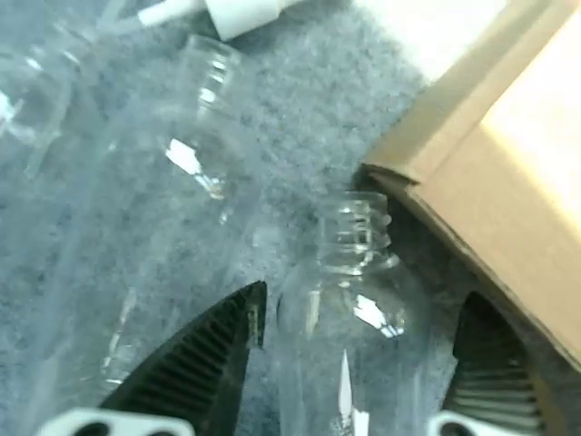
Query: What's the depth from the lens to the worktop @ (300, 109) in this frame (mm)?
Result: About 121 millimetres.
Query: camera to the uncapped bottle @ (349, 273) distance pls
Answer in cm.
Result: About 12.3 centimetres.
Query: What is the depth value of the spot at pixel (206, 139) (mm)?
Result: About 122 millimetres.
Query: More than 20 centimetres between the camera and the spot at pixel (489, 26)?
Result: No.
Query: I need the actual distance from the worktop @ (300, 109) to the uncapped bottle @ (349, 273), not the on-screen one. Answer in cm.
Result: About 5.1 centimetres.
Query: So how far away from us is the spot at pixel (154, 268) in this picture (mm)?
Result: About 129 millimetres.
